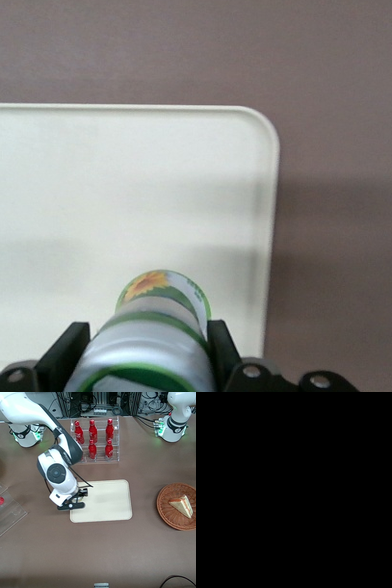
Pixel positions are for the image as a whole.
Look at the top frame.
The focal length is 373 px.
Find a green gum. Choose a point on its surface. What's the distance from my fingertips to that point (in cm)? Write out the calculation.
Where the fingertips would meet: at (148, 333), depth ≈ 15.5 cm
Green gum: at (148, 340), depth ≈ 12.3 cm
Forward = object depth - fingertip depth = 12.3 - 15.5 = -3.2 cm
Right of the fingertips ≈ 0.2 cm
Down from the fingertips ≈ -0.8 cm
Distance = sqrt(forward^2 + right^2 + down^2) = sqrt((-3.2)^2 + 0.2^2 + (-0.8)^2) = 3.3 cm
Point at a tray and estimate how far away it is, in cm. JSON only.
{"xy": [52, 216], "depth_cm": 33.3}
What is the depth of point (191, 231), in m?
0.327
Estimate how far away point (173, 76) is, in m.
0.300
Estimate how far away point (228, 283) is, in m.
0.335
